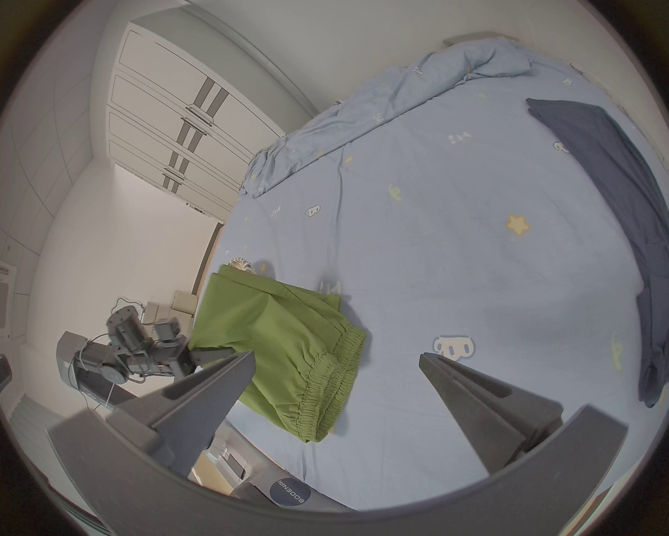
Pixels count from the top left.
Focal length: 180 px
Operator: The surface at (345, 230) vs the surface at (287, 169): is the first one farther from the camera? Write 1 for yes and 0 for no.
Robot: 0
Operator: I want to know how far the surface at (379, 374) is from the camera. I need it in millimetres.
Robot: 234
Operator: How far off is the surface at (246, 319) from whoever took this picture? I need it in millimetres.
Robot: 265
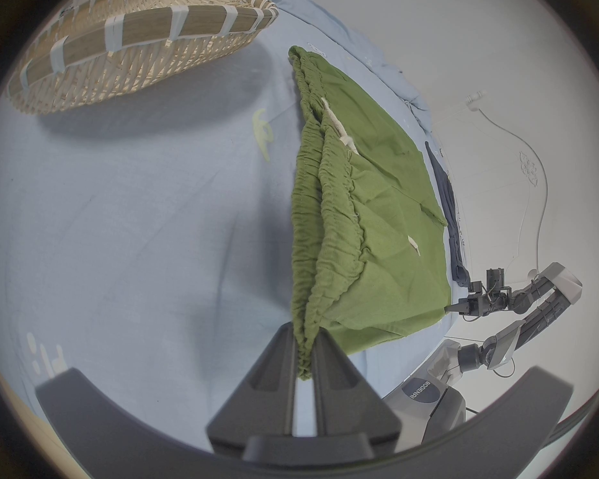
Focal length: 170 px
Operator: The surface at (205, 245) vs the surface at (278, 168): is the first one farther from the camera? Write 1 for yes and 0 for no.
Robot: 0
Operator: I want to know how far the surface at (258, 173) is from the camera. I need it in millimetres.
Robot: 121
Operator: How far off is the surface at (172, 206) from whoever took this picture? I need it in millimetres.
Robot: 86
